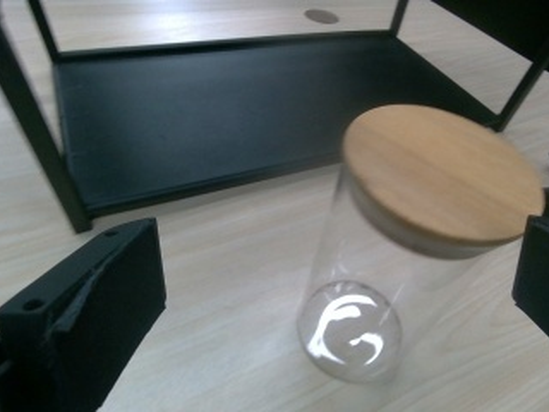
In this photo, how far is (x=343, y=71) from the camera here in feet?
1.321

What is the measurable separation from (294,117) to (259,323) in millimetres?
193

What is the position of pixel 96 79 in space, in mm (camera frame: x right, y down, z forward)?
(-156, -111, 339)

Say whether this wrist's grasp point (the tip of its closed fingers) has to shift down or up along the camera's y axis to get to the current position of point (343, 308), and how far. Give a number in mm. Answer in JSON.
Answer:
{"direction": "down", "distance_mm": 34}

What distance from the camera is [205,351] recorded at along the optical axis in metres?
0.199

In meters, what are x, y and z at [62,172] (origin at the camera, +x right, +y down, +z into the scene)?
(-0.111, -0.018, 0.204)

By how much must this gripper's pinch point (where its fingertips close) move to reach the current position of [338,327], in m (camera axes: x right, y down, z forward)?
(0.010, 0.045, 0.047)

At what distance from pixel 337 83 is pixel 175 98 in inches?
6.43

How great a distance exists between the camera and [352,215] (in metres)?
0.122

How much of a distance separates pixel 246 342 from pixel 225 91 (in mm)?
234

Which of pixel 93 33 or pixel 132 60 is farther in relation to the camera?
pixel 93 33

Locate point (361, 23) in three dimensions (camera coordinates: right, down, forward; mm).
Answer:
(125, -264, 528)

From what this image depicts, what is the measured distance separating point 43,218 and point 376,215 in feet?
0.732

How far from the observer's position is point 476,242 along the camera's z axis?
0.327 feet

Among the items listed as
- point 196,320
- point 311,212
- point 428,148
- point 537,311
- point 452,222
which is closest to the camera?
point 537,311

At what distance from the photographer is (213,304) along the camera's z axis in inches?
8.55

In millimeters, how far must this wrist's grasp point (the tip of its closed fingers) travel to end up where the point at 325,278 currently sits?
49

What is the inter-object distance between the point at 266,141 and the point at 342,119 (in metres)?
0.081

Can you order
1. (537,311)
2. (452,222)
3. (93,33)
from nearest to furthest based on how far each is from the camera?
1. (537,311)
2. (452,222)
3. (93,33)

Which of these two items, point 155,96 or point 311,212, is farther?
point 155,96

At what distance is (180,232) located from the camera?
24.9 cm

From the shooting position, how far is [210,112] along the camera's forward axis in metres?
0.327

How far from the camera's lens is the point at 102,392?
0.071 metres

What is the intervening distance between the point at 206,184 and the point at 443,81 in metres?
0.313

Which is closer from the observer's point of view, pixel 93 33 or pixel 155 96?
pixel 155 96

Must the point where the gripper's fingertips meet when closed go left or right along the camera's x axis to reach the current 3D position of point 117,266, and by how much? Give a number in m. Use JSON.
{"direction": "left", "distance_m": 0.049}

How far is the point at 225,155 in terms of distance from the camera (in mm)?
294
